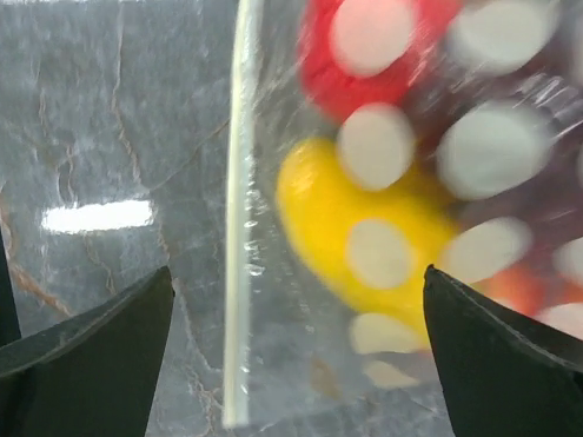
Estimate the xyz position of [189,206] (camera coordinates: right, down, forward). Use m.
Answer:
(-0.056, -0.006, 0.253)

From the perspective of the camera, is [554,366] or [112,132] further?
[112,132]

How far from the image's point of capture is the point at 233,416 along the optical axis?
0.902ft

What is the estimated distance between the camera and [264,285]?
0.874ft

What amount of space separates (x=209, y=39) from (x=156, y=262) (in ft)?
0.401

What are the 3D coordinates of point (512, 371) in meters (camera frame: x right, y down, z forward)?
(0.043, 0.030, 0.087)

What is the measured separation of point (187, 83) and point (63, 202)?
0.295 feet

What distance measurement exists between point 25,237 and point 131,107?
87 millimetres

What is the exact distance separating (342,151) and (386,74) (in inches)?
1.30

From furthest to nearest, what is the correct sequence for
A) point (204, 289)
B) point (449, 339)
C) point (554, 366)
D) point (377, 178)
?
point (204, 289), point (377, 178), point (449, 339), point (554, 366)

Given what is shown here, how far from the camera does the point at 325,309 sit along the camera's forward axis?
275 millimetres

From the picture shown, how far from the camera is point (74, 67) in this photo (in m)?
0.234

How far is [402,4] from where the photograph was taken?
15.5 centimetres

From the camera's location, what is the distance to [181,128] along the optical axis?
0.809ft

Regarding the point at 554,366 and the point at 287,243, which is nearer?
the point at 554,366

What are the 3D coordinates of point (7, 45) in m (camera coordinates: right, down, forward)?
(-0.139, -0.085, 0.227)

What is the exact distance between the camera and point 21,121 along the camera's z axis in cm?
23.3

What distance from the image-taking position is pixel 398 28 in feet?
0.507

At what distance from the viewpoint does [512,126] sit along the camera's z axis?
0.148m

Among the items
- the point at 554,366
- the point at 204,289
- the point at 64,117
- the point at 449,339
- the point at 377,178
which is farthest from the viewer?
the point at 204,289

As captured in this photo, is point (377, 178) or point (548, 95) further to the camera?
point (377, 178)

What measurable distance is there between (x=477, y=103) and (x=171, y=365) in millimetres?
212

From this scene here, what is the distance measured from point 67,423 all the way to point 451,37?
0.147 metres
